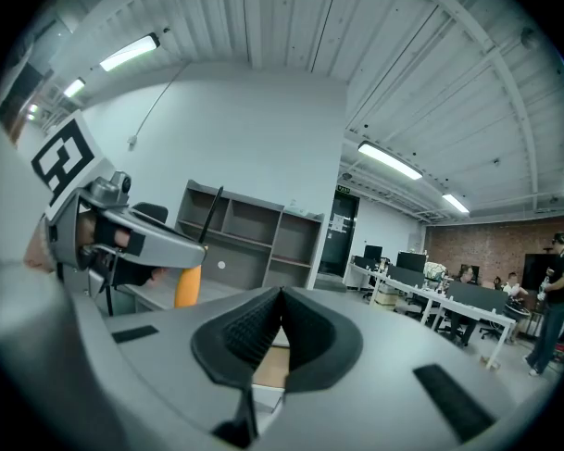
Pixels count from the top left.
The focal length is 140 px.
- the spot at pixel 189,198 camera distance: 31 in
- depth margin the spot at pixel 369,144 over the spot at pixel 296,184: 19 in
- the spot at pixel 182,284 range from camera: 5 in
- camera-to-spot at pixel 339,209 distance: 146 in
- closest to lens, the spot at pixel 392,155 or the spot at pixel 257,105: the spot at pixel 257,105
